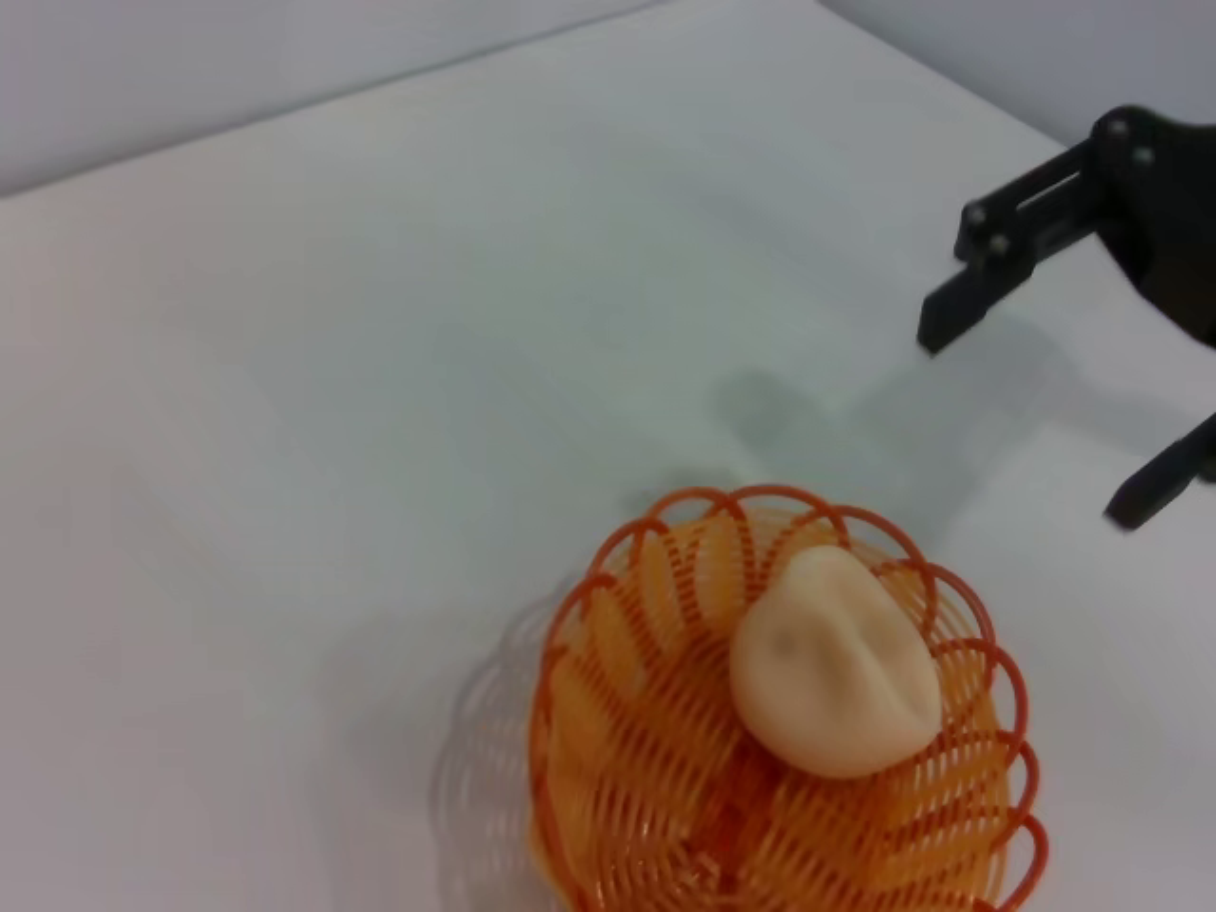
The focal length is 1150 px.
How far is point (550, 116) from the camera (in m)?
0.600
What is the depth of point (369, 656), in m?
0.331
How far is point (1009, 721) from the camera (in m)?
0.376
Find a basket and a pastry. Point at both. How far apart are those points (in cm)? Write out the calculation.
Basket: at (627, 759), depth ~ 32.4 cm
Pastry: at (831, 665), depth ~ 32.2 cm
Offset across the image ~ 6.2 cm
Depth offset = 32.4 - 32.2 = 0.2 cm
Total distance = sqrt(offset across the image**2 + depth offset**2) = sqrt(6.2**2 + 0.2**2) = 6.2 cm
